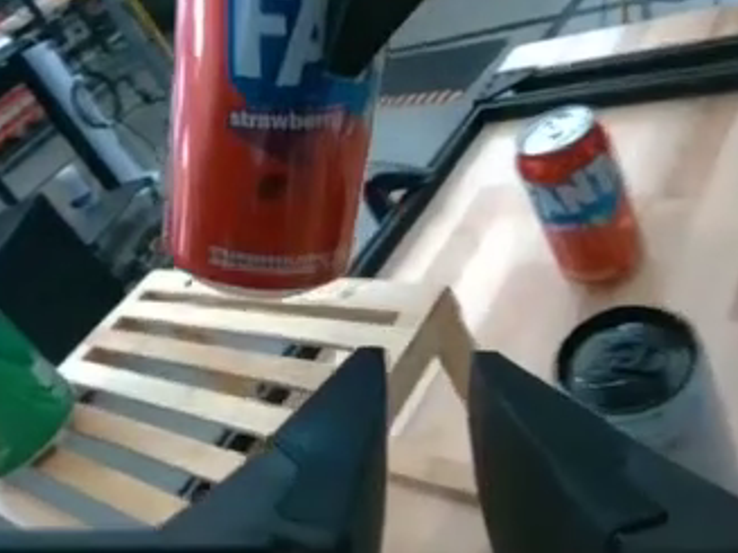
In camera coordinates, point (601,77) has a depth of 76.0 cm.
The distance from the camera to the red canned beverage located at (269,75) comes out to 20.2 cm.
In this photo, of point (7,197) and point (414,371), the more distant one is point (7,197).
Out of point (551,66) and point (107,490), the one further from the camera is point (551,66).
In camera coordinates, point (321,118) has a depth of 21.1 cm.
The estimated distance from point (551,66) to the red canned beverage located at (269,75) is 70.0 cm.
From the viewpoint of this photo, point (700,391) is 26.2 cm away.
